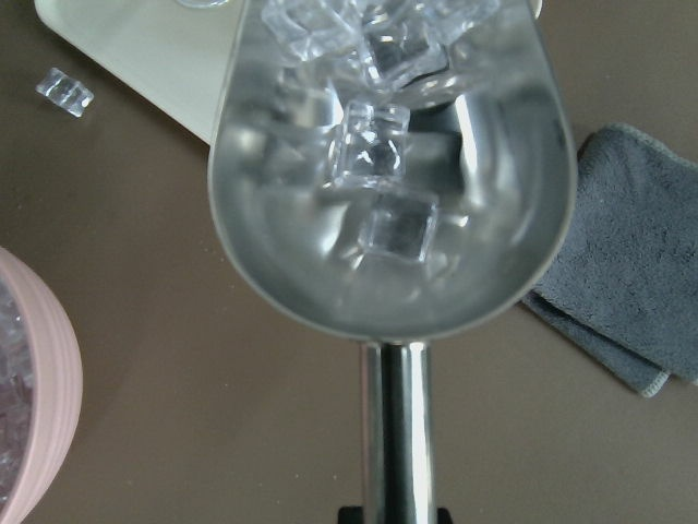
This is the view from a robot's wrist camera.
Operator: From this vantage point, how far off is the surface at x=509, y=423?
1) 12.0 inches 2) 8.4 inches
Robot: 1
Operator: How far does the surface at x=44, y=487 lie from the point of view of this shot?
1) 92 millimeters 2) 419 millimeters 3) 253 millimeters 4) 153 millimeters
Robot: 3
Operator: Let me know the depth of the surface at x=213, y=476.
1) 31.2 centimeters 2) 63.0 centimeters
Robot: 1
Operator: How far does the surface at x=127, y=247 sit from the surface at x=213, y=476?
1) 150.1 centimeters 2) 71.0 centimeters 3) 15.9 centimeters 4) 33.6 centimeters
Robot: 3
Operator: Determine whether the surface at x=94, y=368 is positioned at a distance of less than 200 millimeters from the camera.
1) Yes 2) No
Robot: 2
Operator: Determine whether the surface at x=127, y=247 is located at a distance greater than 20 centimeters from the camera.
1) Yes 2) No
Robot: 1
